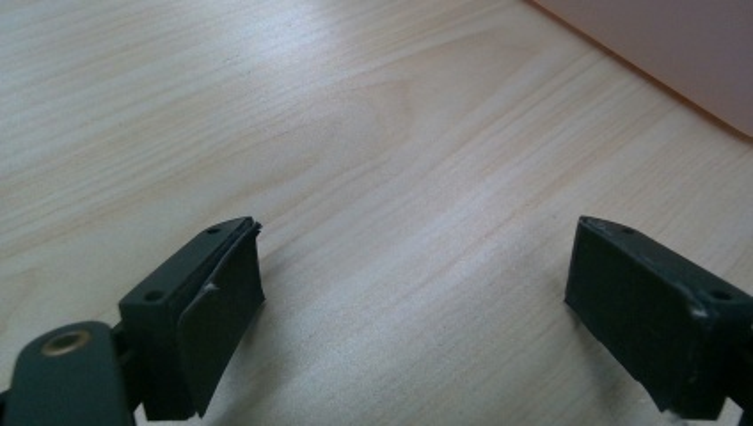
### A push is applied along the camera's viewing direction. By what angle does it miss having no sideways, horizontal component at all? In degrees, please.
28 deg

